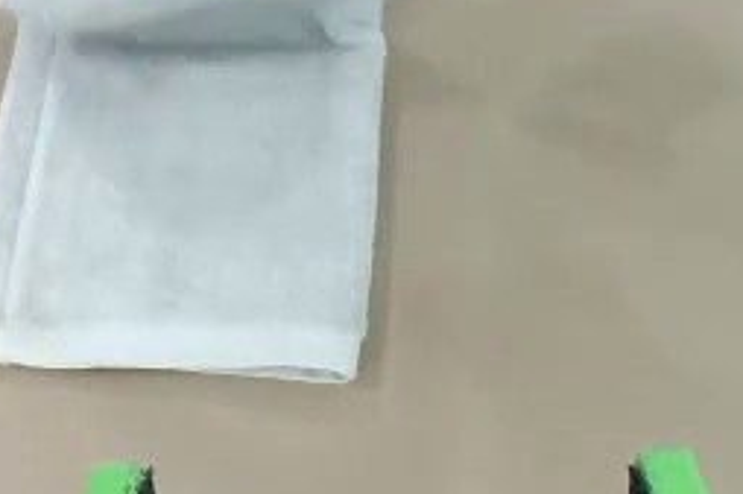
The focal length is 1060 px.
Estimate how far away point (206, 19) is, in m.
0.505
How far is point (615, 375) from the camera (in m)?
0.457
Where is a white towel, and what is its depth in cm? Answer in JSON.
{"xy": [176, 197], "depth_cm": 48.4}
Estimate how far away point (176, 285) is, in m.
0.466
